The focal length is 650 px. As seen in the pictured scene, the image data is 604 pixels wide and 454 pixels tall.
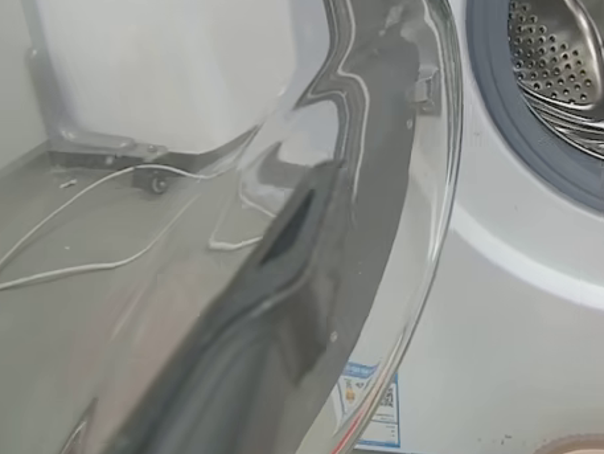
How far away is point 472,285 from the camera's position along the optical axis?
1.814 feet

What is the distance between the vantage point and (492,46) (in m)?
0.452

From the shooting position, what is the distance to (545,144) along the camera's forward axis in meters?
0.487

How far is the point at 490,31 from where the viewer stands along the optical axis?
17.61 inches

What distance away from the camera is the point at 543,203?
508 millimetres
